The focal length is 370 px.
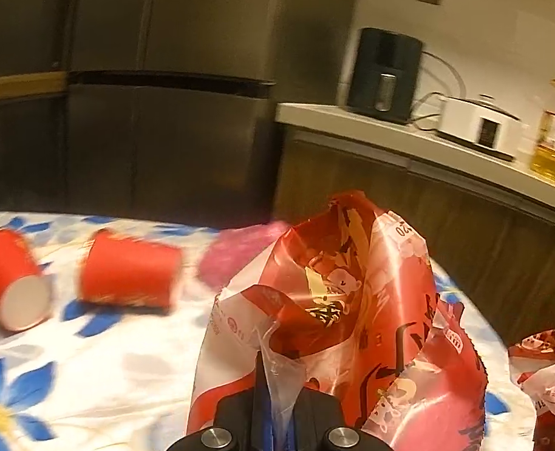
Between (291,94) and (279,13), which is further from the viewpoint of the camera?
(291,94)

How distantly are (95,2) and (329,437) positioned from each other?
4.137 feet

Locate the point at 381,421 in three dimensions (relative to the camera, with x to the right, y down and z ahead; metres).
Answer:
(0.033, 0.061, 0.104)

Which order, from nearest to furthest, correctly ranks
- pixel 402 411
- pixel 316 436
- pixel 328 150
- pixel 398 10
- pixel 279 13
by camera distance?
pixel 316 436 → pixel 402 411 → pixel 279 13 → pixel 328 150 → pixel 398 10

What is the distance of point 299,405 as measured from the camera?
3.37 inches

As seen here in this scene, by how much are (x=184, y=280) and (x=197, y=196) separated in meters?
0.617

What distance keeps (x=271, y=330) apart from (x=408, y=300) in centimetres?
4.8

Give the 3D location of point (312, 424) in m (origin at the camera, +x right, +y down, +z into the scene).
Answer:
(0.008, 0.047, 0.080)

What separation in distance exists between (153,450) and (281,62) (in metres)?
0.869

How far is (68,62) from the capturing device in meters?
1.026

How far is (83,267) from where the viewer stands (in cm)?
28.3

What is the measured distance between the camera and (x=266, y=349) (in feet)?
0.380

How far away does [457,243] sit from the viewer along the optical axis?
0.859 metres

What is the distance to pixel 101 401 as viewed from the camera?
0.209 meters

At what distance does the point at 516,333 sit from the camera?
0.847 meters

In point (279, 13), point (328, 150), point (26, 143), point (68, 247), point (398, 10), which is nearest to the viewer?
point (68, 247)

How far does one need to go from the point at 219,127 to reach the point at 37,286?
2.252 ft

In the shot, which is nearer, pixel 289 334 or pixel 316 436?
pixel 316 436

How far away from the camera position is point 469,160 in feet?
2.569

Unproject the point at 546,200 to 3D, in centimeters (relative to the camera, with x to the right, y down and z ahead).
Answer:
(63.3, -8.1, 72.3)

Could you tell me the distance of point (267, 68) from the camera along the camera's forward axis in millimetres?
819

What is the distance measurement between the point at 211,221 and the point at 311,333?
2.848ft

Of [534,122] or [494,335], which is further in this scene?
[534,122]
